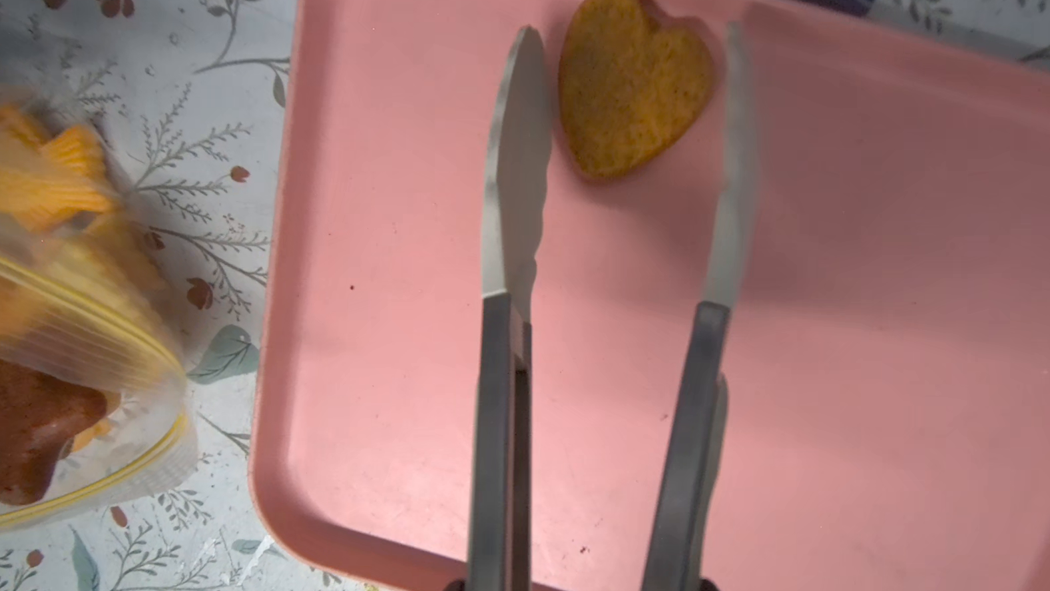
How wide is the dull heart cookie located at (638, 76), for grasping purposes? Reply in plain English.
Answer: The dull heart cookie located at (638, 76) has a width of 46 mm.
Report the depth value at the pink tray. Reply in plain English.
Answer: From where the picture was taken, the pink tray is about 153 mm away.
